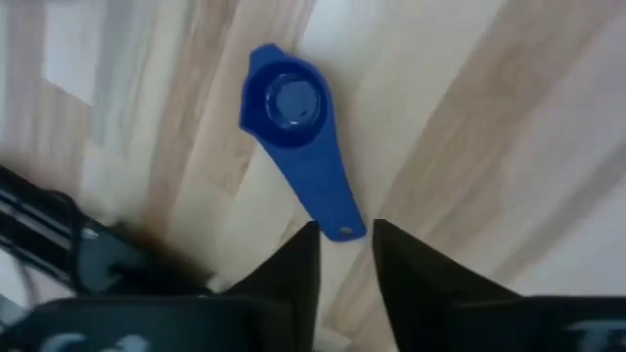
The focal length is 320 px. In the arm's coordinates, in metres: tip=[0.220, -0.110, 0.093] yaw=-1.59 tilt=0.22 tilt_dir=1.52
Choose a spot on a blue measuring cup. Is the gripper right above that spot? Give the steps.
Blue measuring cup: at (289, 103)
Spot straight below the gripper: (367, 156)
Gap right in the image ≈ -0.050 m
Gap up in the image ≈ 0.034 m
Image right, in the arm's axes = (cos(yaw), sin(yaw)) = (cos(-1.59), sin(-1.59)) = (-0.019, -1.000)
Image up, in the arm's axes = (-sin(yaw), cos(yaw)) = (1.000, -0.019)
Move = gap right × image right + gap up × image up = -0.050 × (-0.019, -1.000) + 0.034 × (1.000, -0.019) = (0.035, 0.049) m
Goal = tip + move = (0.220, -0.110) + (0.035, 0.049) = (0.255, -0.061) m
Length of the move = √(0.035² + 0.049²) = 0.060 m
Lined up (within 0.02 m)? 0.060 ≥ 0.02, so no
